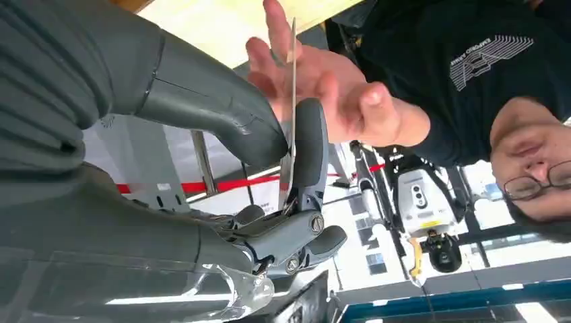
- quick q: pixel (440, 223) farther from cam than pixel (556, 295)? Answer yes or no.
- No.
- Estimate depth: pixel (487, 306).
- Close to 2.98 m.
- Find the distance between pixel (473, 295) and the camera.
- 3.15 m from the camera.
